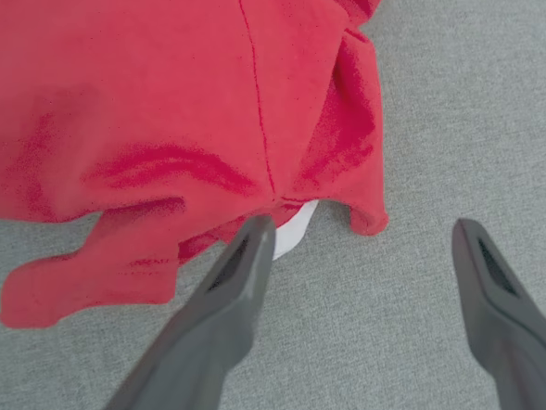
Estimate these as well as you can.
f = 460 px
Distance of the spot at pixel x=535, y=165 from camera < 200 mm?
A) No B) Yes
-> A
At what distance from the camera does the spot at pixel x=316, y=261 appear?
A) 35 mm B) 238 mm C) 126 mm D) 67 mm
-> B
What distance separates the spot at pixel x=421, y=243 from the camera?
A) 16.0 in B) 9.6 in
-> B
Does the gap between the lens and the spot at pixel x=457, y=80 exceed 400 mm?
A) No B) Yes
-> A
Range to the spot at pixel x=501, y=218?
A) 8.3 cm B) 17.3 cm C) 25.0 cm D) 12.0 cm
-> C
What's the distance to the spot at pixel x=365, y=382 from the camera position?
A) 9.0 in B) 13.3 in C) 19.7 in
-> A
